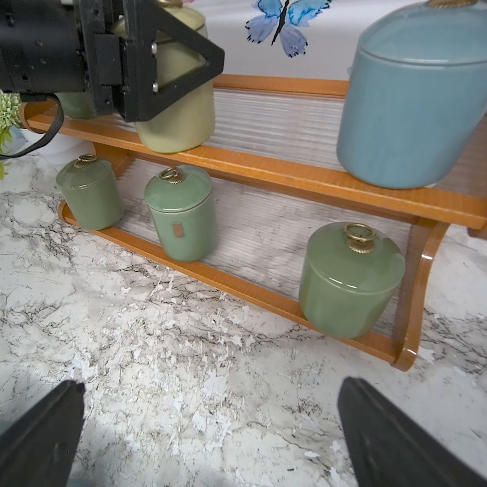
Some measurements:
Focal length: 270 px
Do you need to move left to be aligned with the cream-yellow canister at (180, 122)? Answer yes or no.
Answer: yes
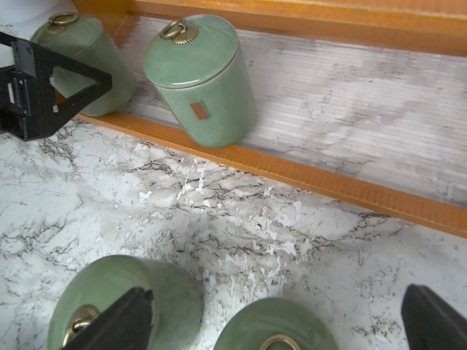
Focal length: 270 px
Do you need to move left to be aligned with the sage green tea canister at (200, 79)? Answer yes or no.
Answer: yes
